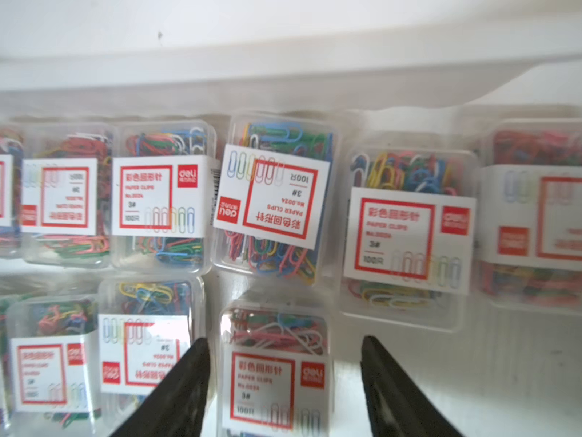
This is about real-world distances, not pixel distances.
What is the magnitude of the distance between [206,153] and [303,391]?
0.338ft

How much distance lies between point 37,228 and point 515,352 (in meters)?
0.24

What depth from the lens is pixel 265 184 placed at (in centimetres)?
10.6

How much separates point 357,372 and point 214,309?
0.260ft

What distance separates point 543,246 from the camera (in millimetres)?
96

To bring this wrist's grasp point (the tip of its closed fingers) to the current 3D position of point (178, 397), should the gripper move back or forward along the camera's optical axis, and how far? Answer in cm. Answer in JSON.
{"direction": "back", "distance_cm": 2.5}

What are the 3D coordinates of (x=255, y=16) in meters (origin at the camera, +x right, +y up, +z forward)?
(-0.018, 0.097, 0.123)

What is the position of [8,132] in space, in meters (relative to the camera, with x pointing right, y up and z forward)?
(-0.142, 0.040, 0.117)

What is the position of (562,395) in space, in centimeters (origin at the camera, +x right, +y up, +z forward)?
(12.1, -7.4, 11.5)

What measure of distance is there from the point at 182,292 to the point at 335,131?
10.0 centimetres

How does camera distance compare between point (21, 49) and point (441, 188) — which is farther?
point (21, 49)

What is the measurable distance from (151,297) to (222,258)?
0.04 metres

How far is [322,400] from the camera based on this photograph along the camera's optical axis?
0.327 feet

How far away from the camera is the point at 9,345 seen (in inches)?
4.78

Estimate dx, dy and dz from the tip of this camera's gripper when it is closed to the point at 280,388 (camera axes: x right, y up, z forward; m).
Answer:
(-0.002, -0.016, 0.005)

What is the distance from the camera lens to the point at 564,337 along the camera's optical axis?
115mm

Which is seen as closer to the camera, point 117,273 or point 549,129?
point 549,129

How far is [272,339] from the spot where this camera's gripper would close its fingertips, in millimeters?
9

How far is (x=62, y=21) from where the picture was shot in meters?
0.13

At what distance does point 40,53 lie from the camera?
5.24 inches

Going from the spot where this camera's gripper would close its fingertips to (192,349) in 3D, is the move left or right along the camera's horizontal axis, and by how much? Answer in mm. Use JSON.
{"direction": "left", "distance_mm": 32}

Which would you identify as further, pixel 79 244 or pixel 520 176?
pixel 79 244

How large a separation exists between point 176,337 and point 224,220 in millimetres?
57

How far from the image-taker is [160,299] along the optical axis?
0.12m

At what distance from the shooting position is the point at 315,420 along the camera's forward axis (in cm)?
10.0
